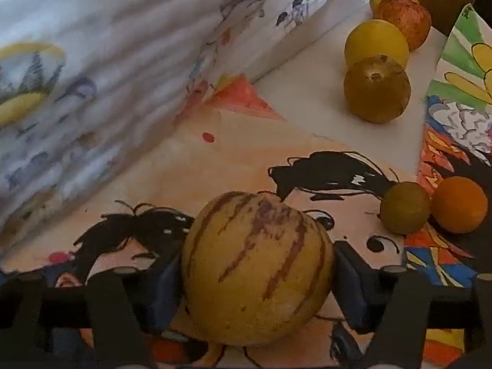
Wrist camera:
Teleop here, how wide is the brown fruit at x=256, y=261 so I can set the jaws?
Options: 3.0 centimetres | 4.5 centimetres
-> 4.5 centimetres
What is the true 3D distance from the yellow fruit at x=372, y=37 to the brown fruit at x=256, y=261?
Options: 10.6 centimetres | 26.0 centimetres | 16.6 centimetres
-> 26.0 centimetres
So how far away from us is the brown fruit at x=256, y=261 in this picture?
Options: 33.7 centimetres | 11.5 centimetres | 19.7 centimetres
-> 11.5 centimetres
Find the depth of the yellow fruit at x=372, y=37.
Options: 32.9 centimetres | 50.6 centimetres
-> 32.9 centimetres
